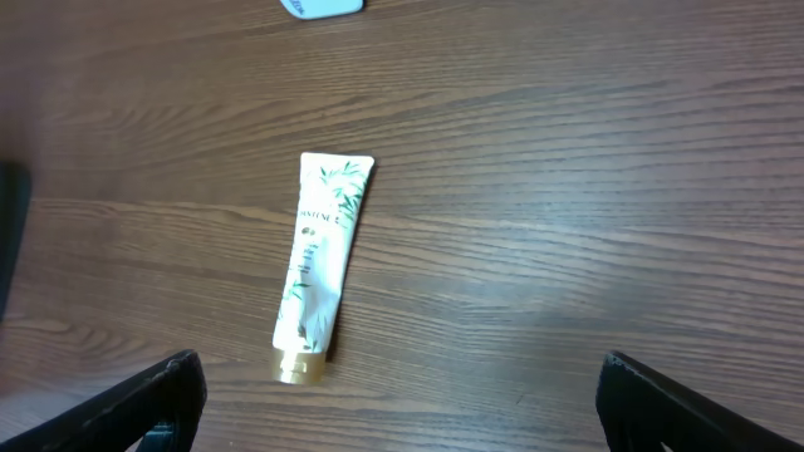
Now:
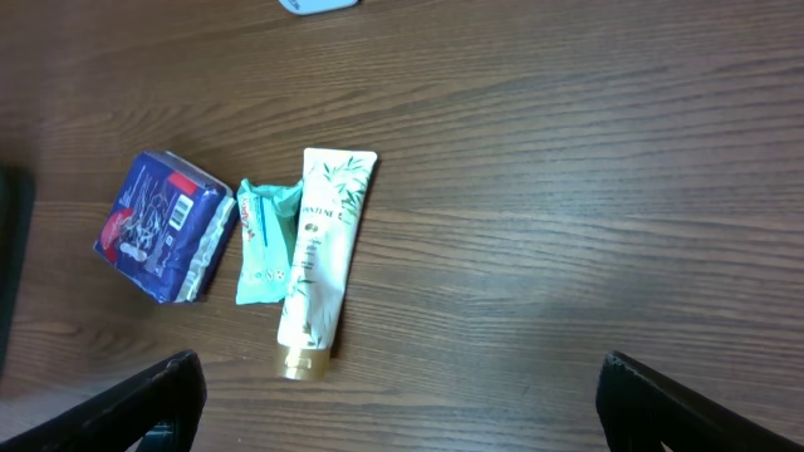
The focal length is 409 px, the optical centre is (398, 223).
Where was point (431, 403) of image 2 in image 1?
[425, 410]
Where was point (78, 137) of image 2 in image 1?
[77, 134]
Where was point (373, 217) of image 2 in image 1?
[371, 222]
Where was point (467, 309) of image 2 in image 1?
[463, 316]
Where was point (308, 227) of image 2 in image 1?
[305, 231]
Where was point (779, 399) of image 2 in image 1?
[770, 413]
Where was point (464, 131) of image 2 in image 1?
[464, 139]
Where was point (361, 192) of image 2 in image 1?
[357, 197]
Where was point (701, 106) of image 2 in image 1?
[698, 121]
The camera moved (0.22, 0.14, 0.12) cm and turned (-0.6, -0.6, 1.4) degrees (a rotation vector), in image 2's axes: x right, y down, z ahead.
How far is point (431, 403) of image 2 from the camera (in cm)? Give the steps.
In image 1: (425, 410)
Lens distortion: small
With the camera's turn undone = (425, 410) rotated by (0.6, 0.6, -1.4) degrees = (434, 404)
Parallax in x = 434 - 431 = 3 px, too small to triangulate
Depth by eye ≈ 35.5 cm
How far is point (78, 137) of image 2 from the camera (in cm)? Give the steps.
In image 1: (77, 134)
Lens distortion: small
With the camera's turn undone = (77, 134) rotated by (0.6, 0.6, -1.4) degrees = (81, 138)
Parallax in x = 81 - 78 = 3 px, too small to triangulate
Depth by eye ≈ 56.3 cm
